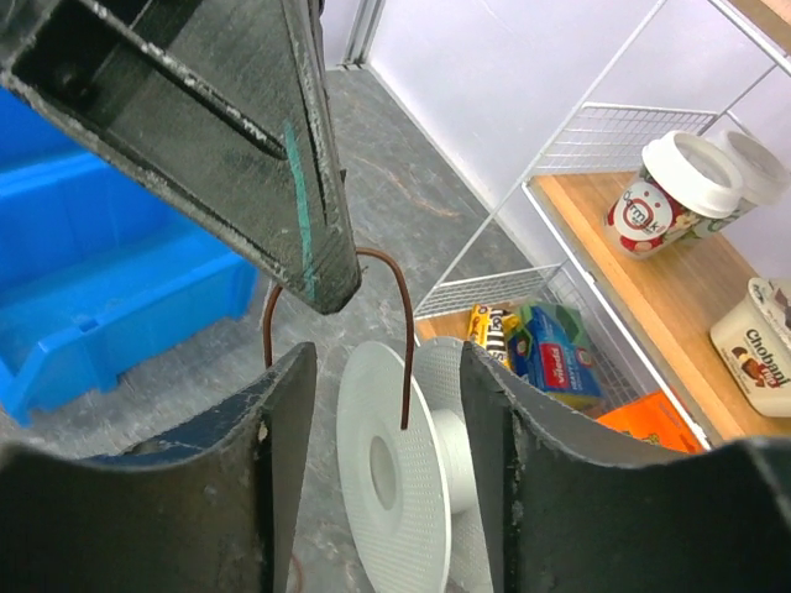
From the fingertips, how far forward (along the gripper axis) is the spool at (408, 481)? 0.028 metres forward.
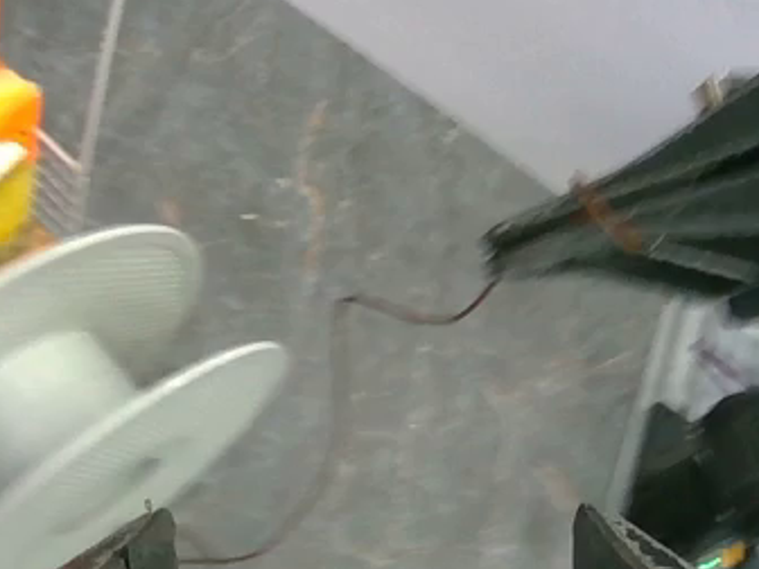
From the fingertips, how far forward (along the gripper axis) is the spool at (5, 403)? 0.145 metres forward.
